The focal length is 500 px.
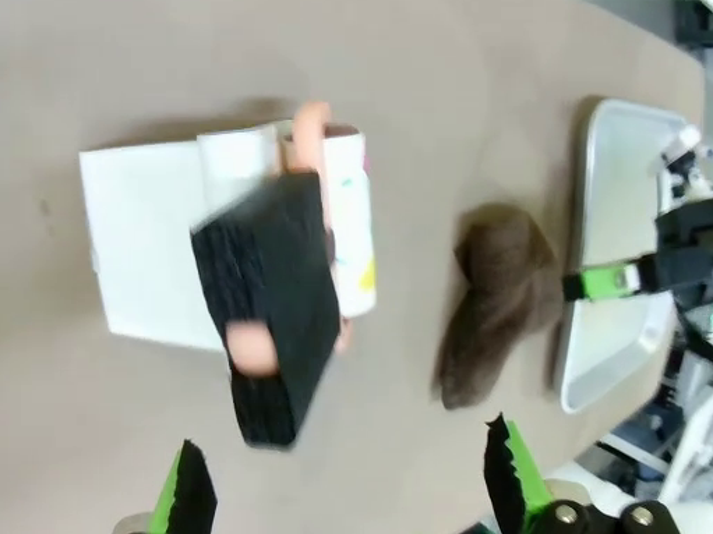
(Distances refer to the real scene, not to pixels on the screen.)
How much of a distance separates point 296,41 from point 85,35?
0.406 ft

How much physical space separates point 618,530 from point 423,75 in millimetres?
323

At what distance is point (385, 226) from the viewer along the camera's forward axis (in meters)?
0.36

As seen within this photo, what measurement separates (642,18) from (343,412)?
3026 millimetres

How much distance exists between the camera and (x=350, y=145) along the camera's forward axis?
25.2 cm

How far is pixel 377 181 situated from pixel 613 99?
0.30m

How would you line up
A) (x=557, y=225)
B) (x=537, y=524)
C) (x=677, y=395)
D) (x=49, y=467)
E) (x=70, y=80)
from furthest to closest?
(x=677, y=395) → (x=557, y=225) → (x=49, y=467) → (x=70, y=80) → (x=537, y=524)

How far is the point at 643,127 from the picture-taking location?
0.55 metres

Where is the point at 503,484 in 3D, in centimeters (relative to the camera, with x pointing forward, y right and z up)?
(11.2, 3.7, -5.3)

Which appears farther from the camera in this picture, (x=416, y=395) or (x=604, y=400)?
(x=604, y=400)

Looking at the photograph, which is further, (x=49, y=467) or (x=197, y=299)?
(x=49, y=467)

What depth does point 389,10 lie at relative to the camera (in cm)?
31.6

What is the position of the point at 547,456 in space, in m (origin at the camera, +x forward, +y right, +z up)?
(0.619, 0.264, -0.253)

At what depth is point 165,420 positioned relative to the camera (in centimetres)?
29.5

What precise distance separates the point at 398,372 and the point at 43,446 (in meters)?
0.27

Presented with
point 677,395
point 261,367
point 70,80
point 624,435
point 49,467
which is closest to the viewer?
point 261,367

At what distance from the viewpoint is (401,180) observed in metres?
0.36

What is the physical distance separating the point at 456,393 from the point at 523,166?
0.21 metres

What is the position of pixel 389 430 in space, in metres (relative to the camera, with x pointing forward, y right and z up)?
(0.416, 0.030, -0.140)

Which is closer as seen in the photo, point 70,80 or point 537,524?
point 537,524

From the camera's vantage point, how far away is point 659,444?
78.09 inches

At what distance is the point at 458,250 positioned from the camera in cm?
40.8

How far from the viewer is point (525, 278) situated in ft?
1.32
